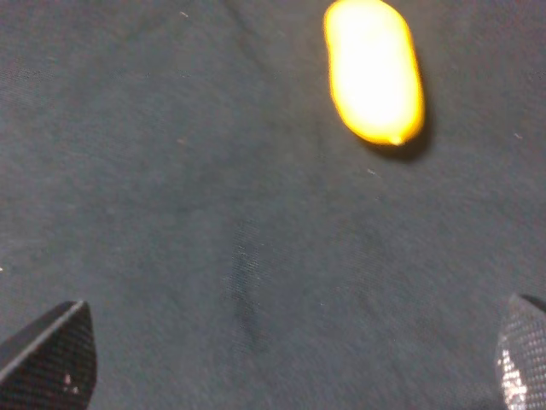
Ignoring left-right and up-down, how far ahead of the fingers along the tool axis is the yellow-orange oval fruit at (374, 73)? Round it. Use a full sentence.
The yellow-orange oval fruit at (374, 73) lies ahead of the gripper tips, along the gripper axis, by 10 inches.

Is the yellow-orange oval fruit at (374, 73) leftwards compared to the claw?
No.

